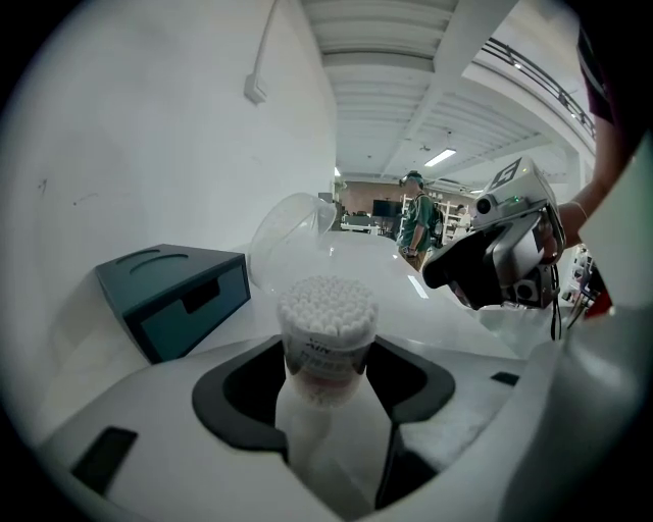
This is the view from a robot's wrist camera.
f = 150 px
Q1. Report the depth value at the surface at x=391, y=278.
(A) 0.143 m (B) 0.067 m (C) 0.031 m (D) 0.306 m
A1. (D) 0.306 m

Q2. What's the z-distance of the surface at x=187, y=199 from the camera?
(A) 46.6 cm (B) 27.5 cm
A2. (B) 27.5 cm

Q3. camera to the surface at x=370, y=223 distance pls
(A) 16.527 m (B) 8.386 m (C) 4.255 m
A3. (C) 4.255 m

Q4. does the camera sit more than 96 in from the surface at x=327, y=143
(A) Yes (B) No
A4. (B) No

